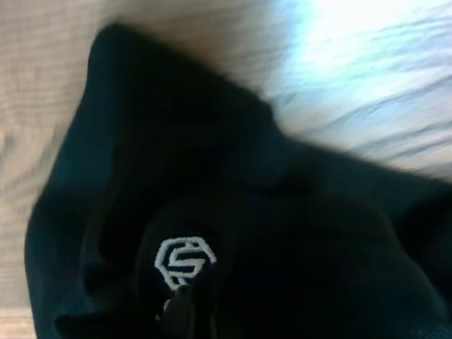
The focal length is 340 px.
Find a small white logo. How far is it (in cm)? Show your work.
Position in the image: (185, 253)
Endpoints: (161, 272), (204, 242)
Apparent size = √((204 - 161)² + (272 - 242)²) = 52 px
Physical size ≈ 1.8 cm
Depth = focal length × physical size / apparent size = 340 × 1.8 / 52 = 11.8 cm
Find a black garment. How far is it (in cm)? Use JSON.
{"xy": [268, 197], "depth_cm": 15.7}
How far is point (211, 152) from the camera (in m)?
0.15
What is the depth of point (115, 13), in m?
0.15
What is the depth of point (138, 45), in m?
0.15
